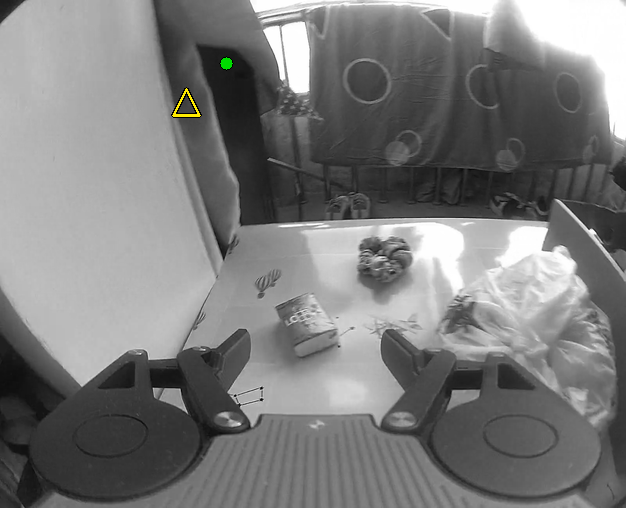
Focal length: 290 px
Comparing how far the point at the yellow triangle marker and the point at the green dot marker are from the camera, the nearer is the point at the yellow triangle marker.
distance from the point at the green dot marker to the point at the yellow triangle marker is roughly 9.9 inches
